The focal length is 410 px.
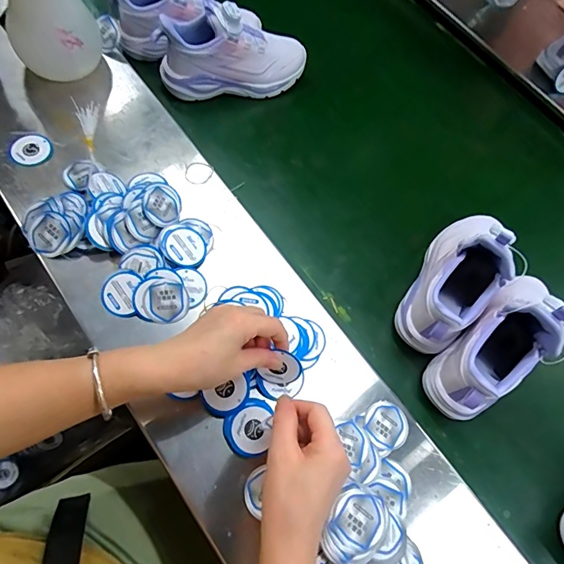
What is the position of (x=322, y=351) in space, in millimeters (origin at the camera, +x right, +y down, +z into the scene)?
(45, 79, 468)

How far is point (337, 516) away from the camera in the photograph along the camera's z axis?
1.237ft

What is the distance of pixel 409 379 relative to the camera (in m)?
0.501

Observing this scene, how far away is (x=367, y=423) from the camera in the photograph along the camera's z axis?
441 millimetres

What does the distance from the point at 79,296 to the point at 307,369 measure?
260 mm

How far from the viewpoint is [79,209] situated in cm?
47.9

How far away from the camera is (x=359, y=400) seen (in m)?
0.454

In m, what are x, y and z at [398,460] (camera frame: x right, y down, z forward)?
(0.122, 0.187, 0.432)

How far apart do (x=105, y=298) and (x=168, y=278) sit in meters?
0.069

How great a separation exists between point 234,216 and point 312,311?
0.156 metres

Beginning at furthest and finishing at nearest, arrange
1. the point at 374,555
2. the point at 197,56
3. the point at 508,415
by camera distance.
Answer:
the point at 197,56, the point at 508,415, the point at 374,555

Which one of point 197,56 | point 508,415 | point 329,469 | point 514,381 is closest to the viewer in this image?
point 329,469

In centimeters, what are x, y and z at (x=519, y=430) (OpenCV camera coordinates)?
(27.7, 17.4, 48.2)

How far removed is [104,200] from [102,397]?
24.3 centimetres

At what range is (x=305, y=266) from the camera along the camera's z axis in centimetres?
53.6

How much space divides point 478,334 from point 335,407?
174 mm

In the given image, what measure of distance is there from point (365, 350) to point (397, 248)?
0.156m

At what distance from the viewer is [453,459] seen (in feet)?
1.528

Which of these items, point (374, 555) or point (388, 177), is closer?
point (374, 555)

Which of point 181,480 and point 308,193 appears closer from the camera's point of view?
point 181,480

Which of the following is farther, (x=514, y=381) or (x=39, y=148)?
(x=39, y=148)

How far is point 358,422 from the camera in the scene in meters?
0.441

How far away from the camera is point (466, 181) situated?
2.100ft
